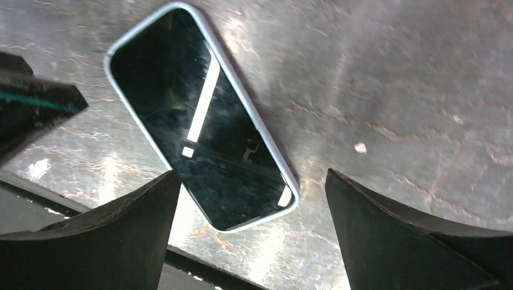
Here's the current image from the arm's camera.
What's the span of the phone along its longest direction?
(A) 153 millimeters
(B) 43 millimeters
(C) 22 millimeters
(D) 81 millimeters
(A) 153 millimeters
